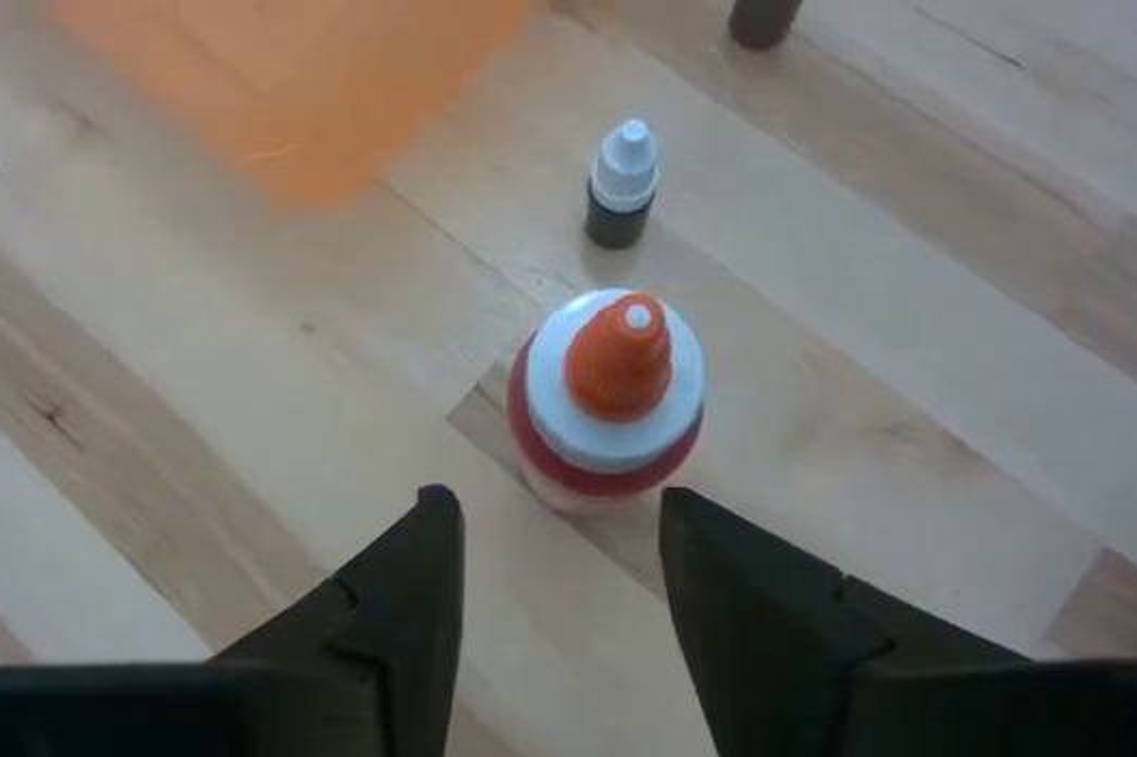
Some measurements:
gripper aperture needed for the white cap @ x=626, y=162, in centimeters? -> 1.5
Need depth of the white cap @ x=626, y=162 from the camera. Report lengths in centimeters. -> 17.2
